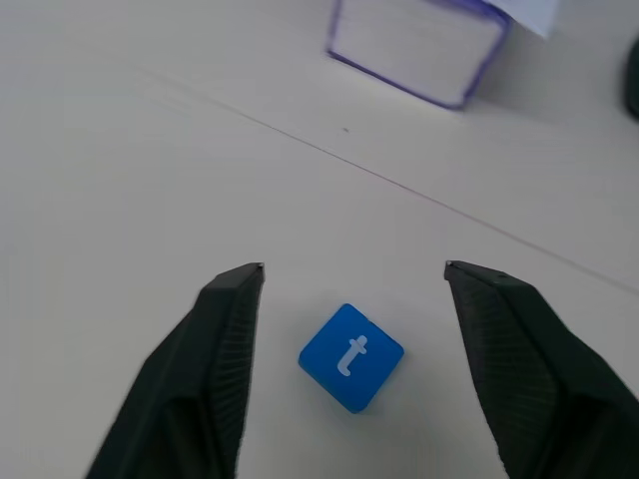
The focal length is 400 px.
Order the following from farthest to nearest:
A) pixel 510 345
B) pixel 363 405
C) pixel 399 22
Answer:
pixel 399 22 > pixel 363 405 > pixel 510 345

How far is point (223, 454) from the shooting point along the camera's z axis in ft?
0.215

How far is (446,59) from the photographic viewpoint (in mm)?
235

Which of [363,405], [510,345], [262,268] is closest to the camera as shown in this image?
[510,345]

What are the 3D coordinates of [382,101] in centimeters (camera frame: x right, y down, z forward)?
(4.8, -9.5, 27.1)

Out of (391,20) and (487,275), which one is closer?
(487,275)

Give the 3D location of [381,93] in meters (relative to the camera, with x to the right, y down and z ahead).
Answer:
(0.047, -0.102, 0.274)

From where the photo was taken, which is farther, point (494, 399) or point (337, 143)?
point (337, 143)

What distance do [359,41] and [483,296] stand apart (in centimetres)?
21.7

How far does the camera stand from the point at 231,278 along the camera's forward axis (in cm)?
8.6

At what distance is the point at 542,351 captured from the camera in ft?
0.205

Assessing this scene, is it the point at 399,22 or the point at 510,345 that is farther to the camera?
the point at 399,22

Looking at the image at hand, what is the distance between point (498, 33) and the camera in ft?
0.693

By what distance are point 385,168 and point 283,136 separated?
0.068m

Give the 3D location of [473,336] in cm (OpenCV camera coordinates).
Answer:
(3.5, 2.2, 8.7)

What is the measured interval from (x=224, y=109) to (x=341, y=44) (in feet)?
0.289

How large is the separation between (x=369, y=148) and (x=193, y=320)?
206 mm

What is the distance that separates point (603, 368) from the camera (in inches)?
2.39

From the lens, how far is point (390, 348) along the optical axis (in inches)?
6.31

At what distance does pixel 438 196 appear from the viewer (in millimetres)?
241

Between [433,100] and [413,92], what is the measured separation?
0.047 ft

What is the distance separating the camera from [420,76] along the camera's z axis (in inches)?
9.87

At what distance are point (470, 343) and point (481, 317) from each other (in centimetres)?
1.0
